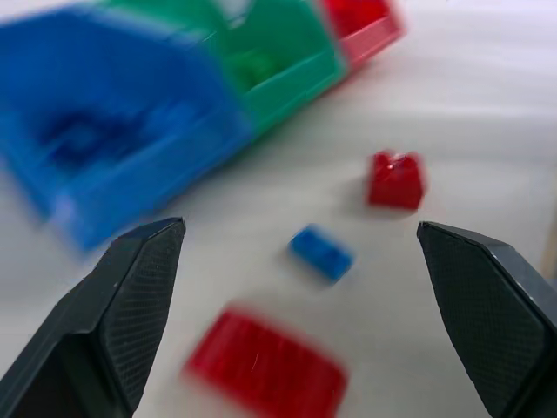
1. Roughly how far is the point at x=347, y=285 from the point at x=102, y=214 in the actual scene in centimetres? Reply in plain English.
The distance of the point at x=347, y=285 from the point at x=102, y=214 is about 12.9 centimetres.
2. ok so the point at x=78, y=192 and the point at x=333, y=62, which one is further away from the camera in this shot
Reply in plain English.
Between the point at x=78, y=192 and the point at x=333, y=62, the more distant from the lens is the point at x=333, y=62.
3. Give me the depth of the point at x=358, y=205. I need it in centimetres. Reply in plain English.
The point at x=358, y=205 is at a depth of 22.1 centimetres.
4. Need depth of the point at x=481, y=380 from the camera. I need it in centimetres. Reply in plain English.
The camera is separated from the point at x=481, y=380 by 7.1 centimetres.
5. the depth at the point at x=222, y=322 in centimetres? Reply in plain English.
Measured from the camera, the point at x=222, y=322 is 15.2 centimetres away.
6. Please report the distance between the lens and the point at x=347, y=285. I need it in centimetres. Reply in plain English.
The point at x=347, y=285 has a depth from the camera of 17.7 centimetres.
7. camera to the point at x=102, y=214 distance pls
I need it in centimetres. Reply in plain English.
The camera depth at the point at x=102, y=214 is 17.0 centimetres.
